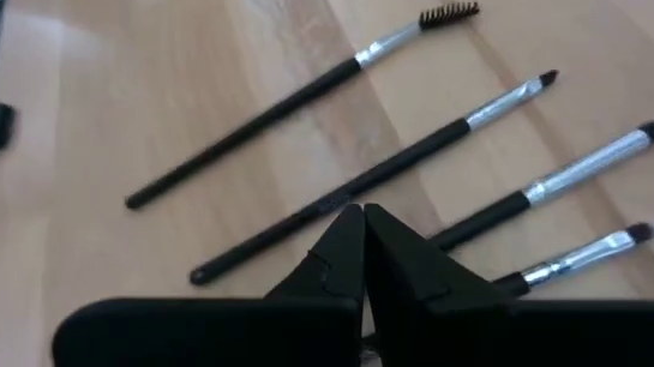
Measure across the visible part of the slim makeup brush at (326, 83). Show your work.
True span ~ 15.5 cm
Edge pixels: (126, 200), (467, 2)
Span in pixels = sqrt((467 - 126)**2 + (200 - 2)**2) = 394 px
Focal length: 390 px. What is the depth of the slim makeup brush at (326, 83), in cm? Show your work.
Depth = focal length * true span / span in pixels = 390 * 15.5 / 394 = 15.3 cm
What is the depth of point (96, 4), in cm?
22.0
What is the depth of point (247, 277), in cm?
12.4
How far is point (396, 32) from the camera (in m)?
0.157
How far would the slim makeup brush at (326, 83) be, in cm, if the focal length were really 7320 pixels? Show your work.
Depth = focal length * true span / span in pixels = 7320 * 15.5 / 394 = 288.0 cm
